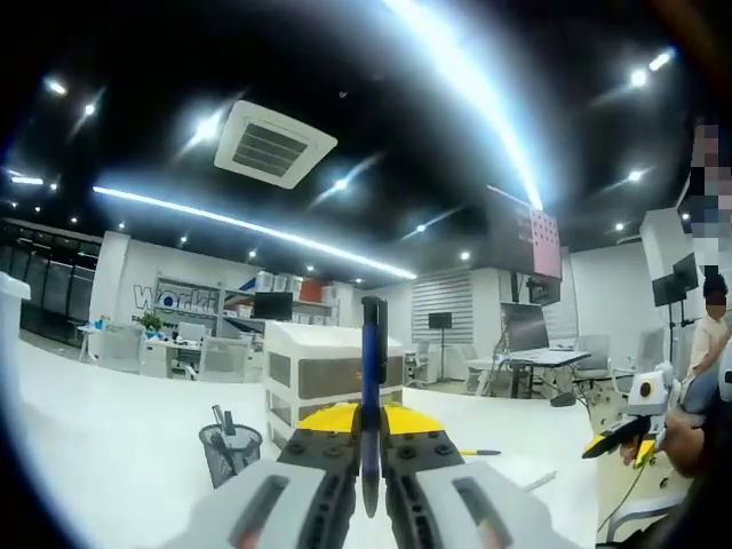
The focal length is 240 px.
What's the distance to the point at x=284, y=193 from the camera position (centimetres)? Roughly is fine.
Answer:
The point at x=284, y=193 sits about 286 centimetres away.
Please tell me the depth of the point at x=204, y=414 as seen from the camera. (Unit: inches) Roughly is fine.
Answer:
18 inches or so.
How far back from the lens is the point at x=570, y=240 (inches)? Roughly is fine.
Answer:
Its depth is about 135 inches.
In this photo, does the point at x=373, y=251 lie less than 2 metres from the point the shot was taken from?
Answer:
No.
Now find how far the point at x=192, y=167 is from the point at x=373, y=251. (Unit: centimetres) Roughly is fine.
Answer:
Roughly 347 centimetres in a straight line.
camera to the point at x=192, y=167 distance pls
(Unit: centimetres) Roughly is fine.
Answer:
Maybe 203 centimetres.
